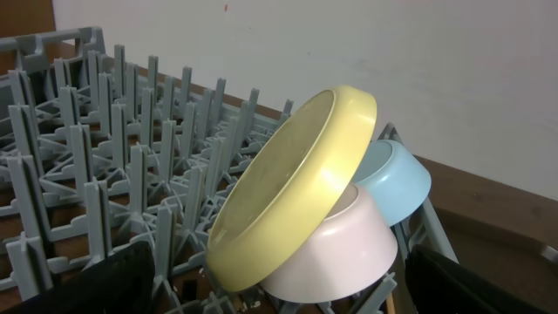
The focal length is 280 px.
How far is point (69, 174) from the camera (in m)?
0.291
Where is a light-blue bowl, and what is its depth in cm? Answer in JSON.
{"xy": [392, 174], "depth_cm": 27.0}
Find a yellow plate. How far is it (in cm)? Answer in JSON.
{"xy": [295, 179], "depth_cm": 14.8}
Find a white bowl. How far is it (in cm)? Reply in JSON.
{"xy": [343, 258], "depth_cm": 18.7}
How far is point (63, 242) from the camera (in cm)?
24.4
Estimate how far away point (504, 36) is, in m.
0.494
